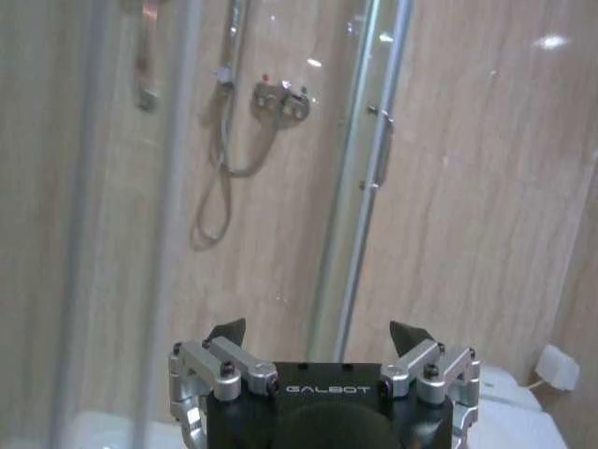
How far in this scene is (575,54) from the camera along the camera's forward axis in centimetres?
125.0

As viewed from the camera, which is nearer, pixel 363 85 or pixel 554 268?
pixel 363 85

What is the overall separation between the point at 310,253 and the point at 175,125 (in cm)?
84.4

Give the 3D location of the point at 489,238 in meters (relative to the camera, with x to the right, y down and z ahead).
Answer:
(0.796, 0.037, 1.305)

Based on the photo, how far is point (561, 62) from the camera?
1248 millimetres

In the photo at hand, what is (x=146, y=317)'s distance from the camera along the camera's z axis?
414 millimetres

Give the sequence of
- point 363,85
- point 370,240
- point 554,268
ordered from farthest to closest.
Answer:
1. point 554,268
2. point 370,240
3. point 363,85

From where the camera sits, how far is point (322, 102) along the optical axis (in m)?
1.157

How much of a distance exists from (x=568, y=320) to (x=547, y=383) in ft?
0.758

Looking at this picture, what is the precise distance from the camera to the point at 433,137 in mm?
1227

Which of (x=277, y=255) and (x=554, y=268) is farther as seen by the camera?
(x=554, y=268)

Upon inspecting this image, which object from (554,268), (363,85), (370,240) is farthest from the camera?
(554,268)

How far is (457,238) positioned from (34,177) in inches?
56.24

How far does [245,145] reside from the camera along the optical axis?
1.135 meters

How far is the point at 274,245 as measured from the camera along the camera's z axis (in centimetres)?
117.4

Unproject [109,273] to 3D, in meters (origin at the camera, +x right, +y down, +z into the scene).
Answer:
(-0.707, 0.128, 1.107)

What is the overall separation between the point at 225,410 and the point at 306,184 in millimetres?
1056

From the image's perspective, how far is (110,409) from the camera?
1149mm

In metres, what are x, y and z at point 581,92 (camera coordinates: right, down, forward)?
(1.158, -0.419, 1.271)

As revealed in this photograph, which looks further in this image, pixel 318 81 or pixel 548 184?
pixel 548 184

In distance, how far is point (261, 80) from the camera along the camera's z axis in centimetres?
112.3

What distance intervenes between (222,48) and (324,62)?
0.374 meters

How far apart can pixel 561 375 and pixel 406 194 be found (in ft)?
2.760
